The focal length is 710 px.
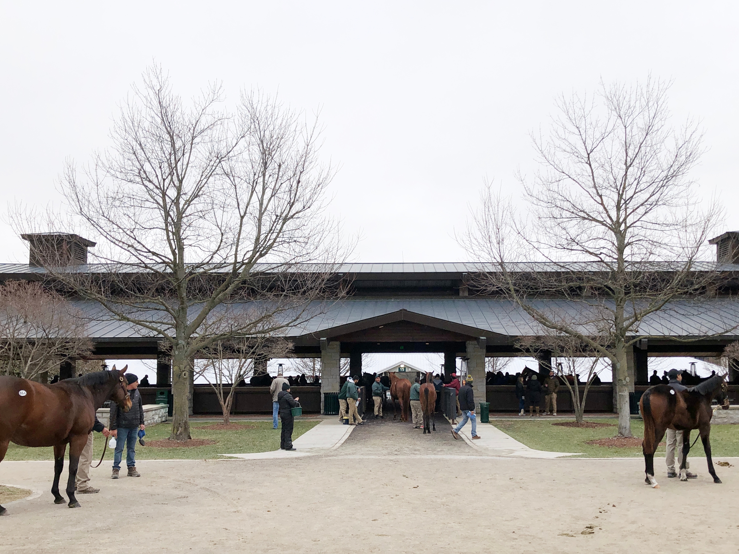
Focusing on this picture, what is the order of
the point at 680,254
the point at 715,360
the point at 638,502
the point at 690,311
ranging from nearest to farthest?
the point at 638,502, the point at 680,254, the point at 690,311, the point at 715,360

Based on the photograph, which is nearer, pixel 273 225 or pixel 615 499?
pixel 615 499

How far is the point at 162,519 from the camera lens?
8611 mm

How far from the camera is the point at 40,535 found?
774cm

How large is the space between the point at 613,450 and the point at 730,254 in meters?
5.84

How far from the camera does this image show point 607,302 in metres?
29.6

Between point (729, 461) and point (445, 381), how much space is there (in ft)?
50.7

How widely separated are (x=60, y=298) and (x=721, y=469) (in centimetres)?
2080

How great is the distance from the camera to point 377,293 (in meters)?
32.8

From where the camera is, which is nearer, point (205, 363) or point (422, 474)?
point (422, 474)

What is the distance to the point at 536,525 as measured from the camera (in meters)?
7.95

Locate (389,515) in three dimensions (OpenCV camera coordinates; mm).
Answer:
(246, 2904, 8627)

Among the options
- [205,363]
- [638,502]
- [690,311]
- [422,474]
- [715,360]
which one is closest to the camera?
[638,502]

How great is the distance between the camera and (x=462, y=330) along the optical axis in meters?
24.7

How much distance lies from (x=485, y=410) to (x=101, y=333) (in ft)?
47.3

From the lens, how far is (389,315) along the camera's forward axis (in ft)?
80.8

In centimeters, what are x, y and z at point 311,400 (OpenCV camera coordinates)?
(-228, 488, 2808)

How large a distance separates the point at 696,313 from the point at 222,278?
18475 millimetres

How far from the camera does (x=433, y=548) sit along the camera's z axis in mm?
7012

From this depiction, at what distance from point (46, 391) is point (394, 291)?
2413 centimetres

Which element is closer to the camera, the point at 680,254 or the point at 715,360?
the point at 680,254

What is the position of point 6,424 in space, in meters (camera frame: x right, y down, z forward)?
(-4.40, 1.79, 8.92)

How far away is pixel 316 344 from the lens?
26790mm
